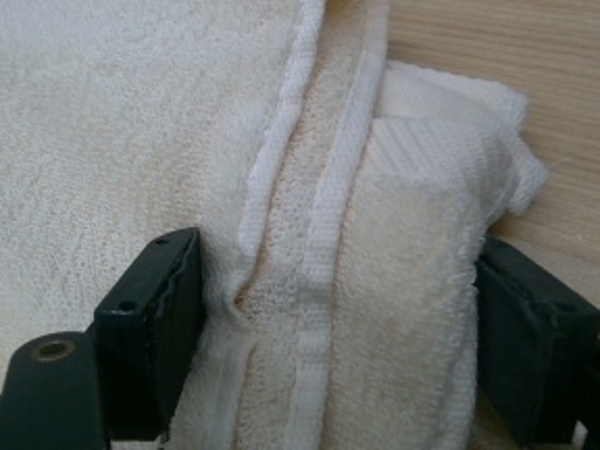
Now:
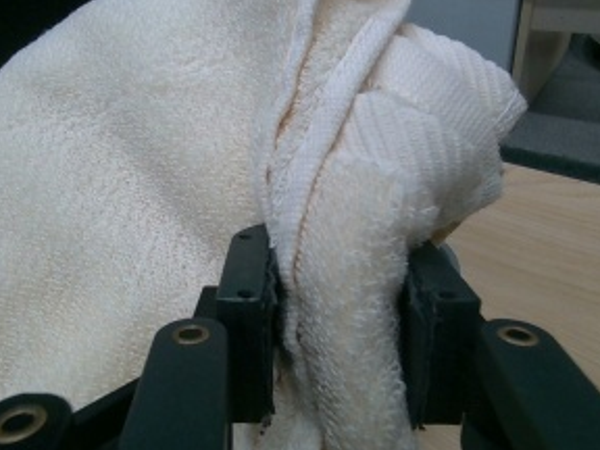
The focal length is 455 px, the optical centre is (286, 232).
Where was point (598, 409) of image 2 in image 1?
on the gripper
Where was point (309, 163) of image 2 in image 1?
moved
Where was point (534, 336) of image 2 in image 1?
on the gripper
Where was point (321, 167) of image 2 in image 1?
moved
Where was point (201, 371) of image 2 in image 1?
on the gripper
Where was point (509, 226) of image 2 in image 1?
out of view
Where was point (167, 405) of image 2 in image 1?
on the gripper
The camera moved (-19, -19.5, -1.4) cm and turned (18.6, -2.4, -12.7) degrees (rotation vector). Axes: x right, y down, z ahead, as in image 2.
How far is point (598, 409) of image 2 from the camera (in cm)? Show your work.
Match in image 1: it moves with the camera, so can't triangulate
Depth: about 5.5 cm
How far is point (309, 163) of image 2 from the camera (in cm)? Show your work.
Match in image 1: it moved, so can't triangulate
Depth: about 8.9 cm
